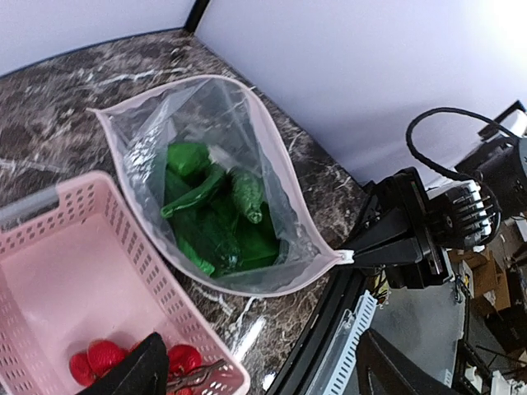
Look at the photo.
Laterally, the pink basket @ (99,247) lies away from the gripper tips by 20.6 centimetres left.
The gripper's remaining advance to be level with the pink basket @ (99,247) is 20.6 centimetres.
